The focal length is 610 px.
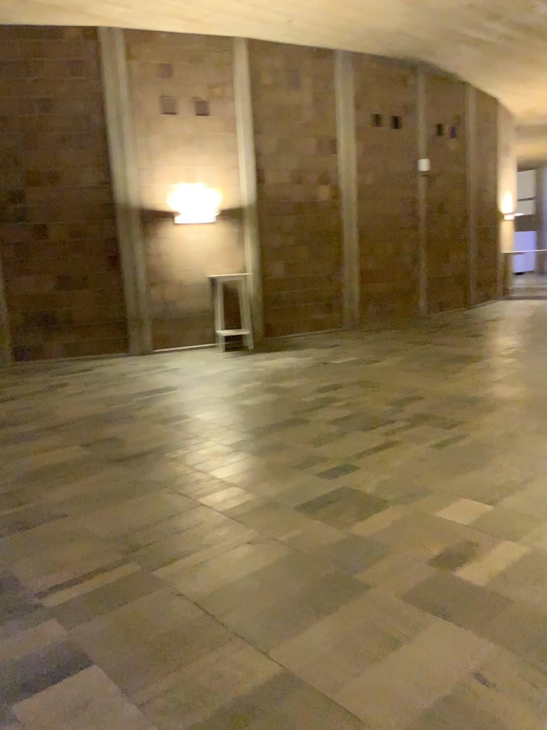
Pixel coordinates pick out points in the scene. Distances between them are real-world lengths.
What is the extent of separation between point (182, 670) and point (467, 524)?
1.60m

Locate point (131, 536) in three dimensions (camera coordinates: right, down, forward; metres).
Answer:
(-0.72, 0.91, 3.08)

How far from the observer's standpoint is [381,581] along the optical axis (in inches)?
99.8

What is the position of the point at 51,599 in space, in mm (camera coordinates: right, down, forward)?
(-924, 1010, 2535)

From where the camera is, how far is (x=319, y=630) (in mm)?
2230

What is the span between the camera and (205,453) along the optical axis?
170 inches

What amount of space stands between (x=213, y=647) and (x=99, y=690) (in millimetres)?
403

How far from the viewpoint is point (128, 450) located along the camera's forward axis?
4.49 metres

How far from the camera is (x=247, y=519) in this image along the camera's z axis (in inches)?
126

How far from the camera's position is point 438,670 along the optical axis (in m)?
1.98

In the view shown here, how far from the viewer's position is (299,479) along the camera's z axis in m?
3.75

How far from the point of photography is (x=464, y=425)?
4664mm

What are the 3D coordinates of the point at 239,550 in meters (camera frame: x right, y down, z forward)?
(-0.16, 0.92, 2.88)

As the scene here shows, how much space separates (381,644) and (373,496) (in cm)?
133

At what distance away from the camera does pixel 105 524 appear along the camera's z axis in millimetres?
3230

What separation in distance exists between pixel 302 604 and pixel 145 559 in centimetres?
84
